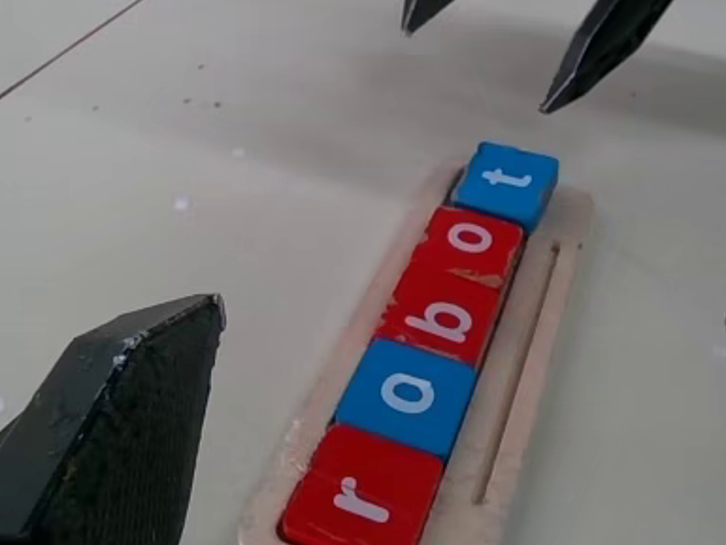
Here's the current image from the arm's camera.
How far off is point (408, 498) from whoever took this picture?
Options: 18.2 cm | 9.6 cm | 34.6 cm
18.2 cm
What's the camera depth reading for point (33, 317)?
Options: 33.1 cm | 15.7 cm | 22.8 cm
22.8 cm
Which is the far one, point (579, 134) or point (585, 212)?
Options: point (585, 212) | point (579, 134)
point (579, 134)
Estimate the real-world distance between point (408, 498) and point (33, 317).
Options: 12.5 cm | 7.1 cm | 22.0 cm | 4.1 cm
12.5 cm
